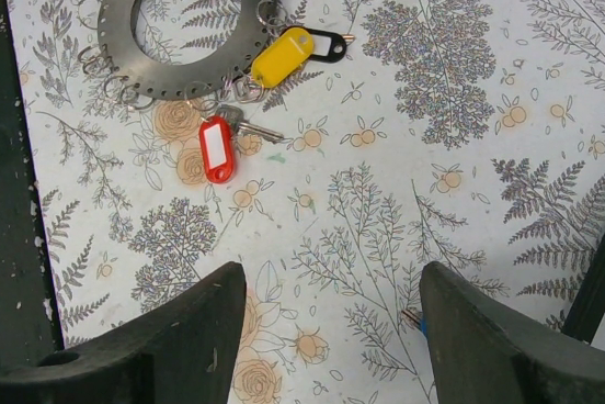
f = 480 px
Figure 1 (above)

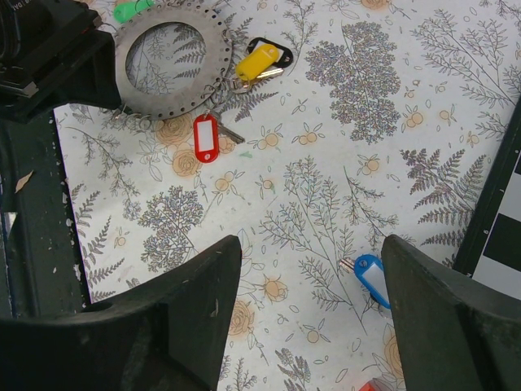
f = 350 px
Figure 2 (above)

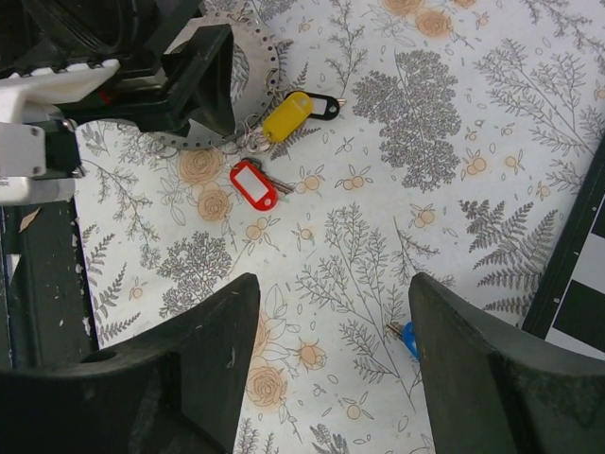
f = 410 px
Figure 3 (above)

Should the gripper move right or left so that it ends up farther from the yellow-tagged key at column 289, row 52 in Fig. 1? right
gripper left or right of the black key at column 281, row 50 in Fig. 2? right
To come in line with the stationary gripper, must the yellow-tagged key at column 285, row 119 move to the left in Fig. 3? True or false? false
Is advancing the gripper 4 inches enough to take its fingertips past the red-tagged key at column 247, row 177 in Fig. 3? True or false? false
